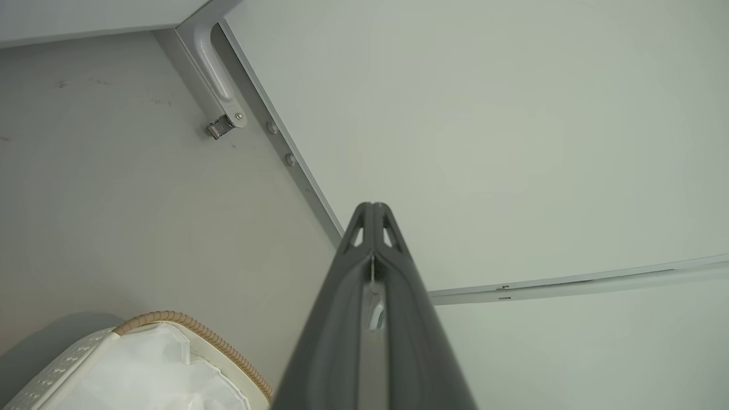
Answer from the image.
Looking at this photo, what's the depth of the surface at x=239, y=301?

21.8 in

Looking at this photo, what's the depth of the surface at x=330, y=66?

23.1 in

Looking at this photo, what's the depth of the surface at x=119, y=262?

15.4 in

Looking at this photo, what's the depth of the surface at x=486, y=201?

26.6 in

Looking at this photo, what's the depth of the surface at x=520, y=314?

33.7 in

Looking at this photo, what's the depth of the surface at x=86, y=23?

11.4 in

